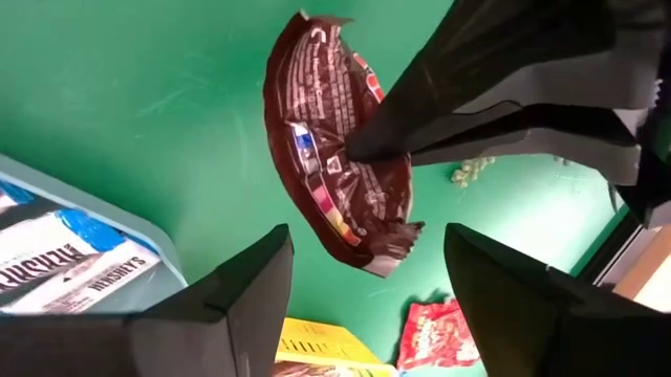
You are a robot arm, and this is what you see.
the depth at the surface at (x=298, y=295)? 26.4cm
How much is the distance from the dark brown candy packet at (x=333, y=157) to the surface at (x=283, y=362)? 19.1cm
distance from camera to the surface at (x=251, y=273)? 7.2cm
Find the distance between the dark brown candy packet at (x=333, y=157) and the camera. 11.4cm
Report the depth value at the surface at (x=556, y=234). 38.2cm
